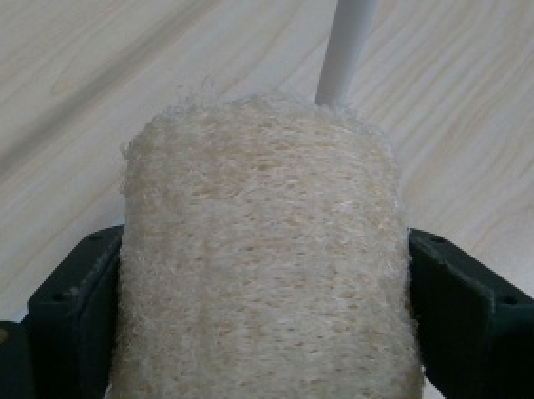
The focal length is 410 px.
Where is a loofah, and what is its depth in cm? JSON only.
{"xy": [267, 363], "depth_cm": 5.4}
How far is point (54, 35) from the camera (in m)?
0.18
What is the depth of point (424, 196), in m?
0.15
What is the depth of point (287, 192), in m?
0.06
